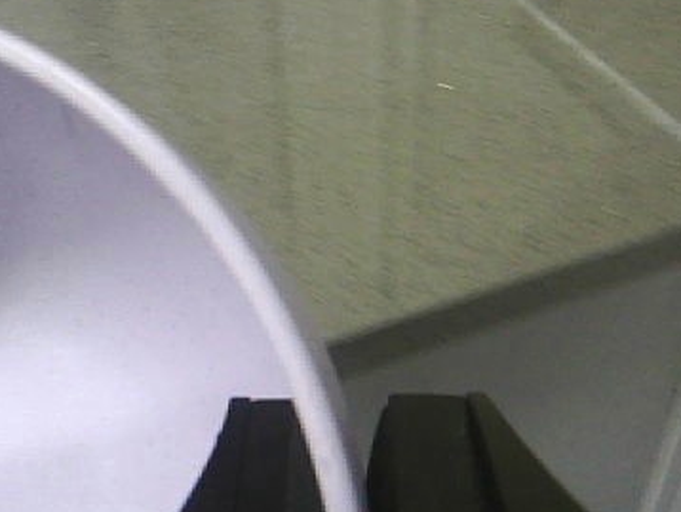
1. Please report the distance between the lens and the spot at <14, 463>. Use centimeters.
15.8 cm
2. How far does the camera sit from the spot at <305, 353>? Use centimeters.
9.2 cm
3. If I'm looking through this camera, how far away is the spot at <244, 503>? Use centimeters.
9.1 cm
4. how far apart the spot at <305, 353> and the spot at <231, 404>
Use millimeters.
21 mm
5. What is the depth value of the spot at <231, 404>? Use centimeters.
10.9 cm
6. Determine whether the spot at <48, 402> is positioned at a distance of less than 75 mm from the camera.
No
